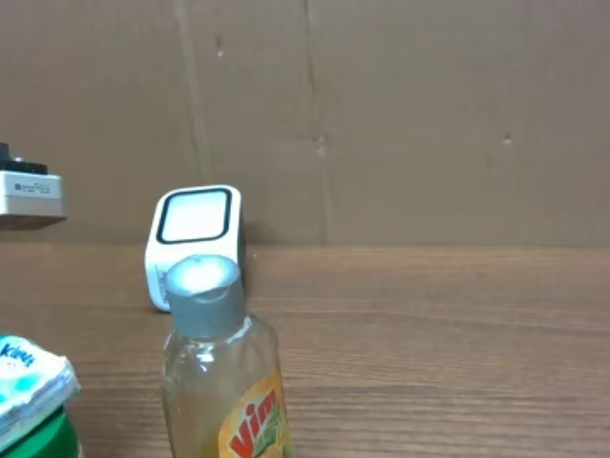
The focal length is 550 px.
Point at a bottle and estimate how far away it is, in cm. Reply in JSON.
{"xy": [224, 407], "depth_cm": 22.4}
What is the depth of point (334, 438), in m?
0.358
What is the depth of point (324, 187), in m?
0.618
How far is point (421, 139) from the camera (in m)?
0.564
